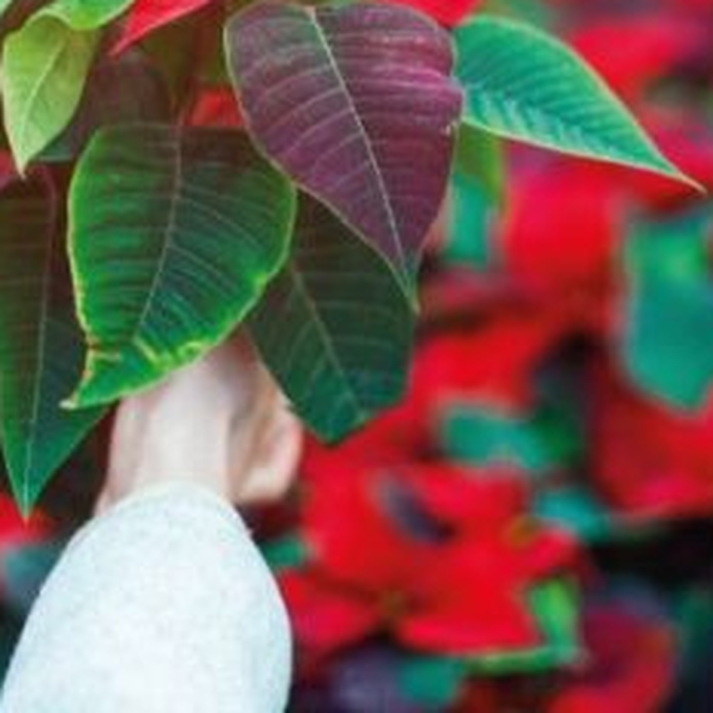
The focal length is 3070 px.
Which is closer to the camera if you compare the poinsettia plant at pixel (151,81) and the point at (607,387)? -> the poinsettia plant at pixel (151,81)
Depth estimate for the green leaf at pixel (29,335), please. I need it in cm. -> 107.4 cm
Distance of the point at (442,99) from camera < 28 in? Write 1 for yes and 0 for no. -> 0
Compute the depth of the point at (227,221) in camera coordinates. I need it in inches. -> 41.9 in
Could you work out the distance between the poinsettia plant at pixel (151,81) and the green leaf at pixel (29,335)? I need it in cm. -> 10.7 cm
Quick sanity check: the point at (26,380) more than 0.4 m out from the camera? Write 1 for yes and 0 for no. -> 1
